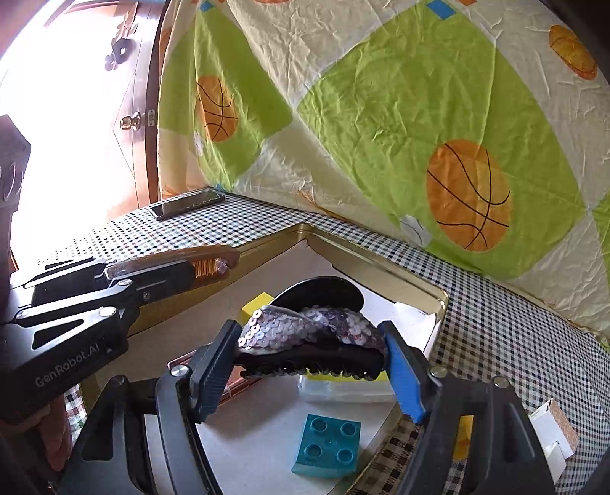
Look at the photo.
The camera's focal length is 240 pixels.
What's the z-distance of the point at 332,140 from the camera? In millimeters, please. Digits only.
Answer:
344
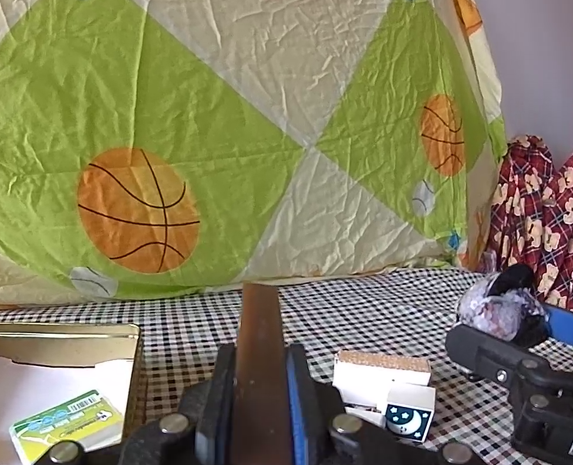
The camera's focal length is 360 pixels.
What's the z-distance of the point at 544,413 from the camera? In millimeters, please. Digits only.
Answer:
78
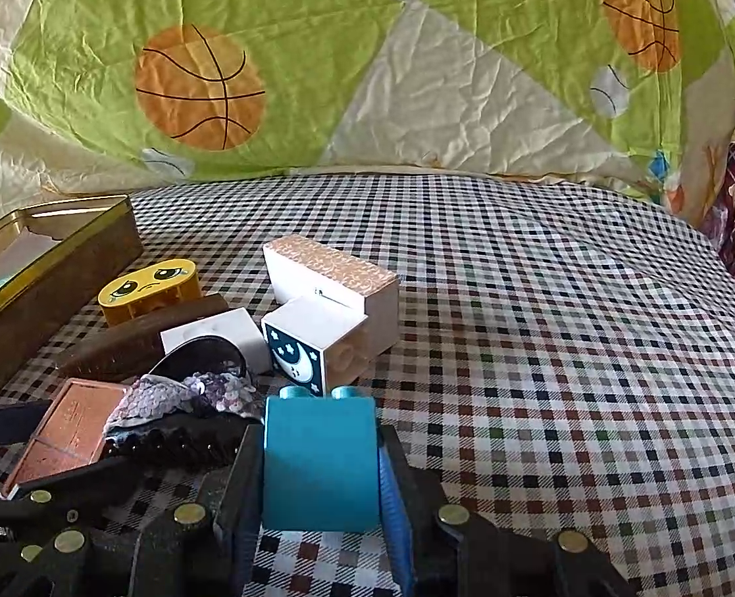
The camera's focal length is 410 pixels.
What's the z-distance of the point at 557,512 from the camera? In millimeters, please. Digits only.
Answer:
125
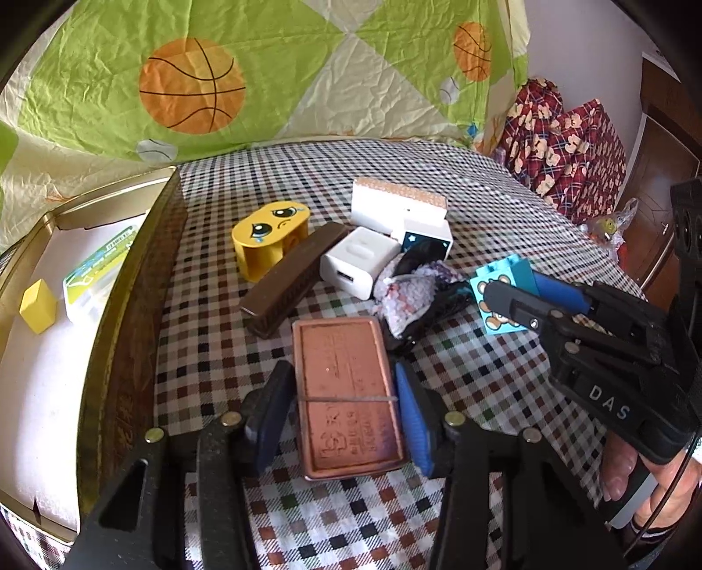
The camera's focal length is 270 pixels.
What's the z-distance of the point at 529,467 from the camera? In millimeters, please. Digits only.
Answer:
49
